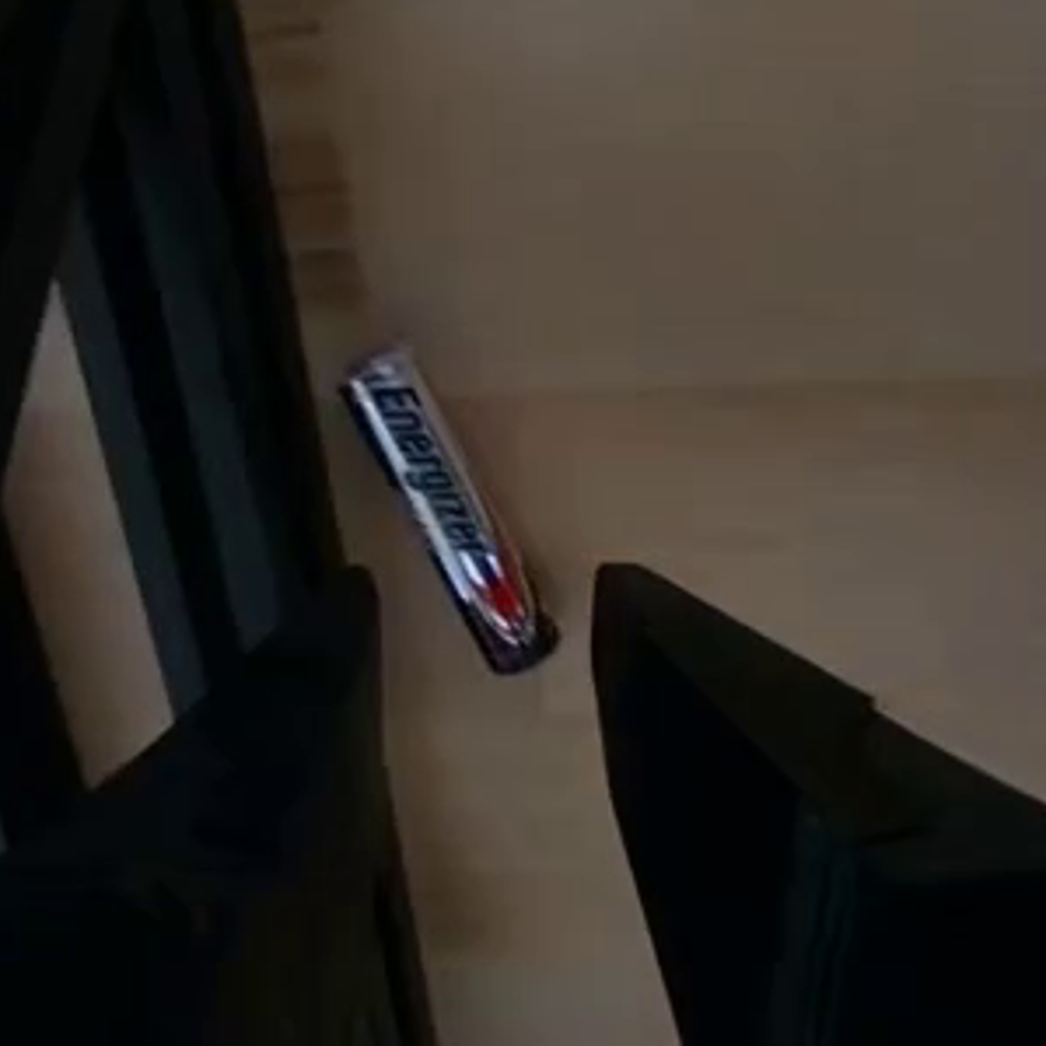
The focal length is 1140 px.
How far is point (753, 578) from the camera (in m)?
0.137
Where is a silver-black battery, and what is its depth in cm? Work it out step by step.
Location: (449, 516)
Endpoints: (367, 359), (529, 665)
Size in the image = √((529 − 367)² + (665 − 359)²) = 346 px
Real size ≈ 4.4 cm
Distance from the camera = focal length × real size / size in the image = 1140 × 4.4 / 346 = 14.5 cm
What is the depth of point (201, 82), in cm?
11.9
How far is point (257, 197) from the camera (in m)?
0.124
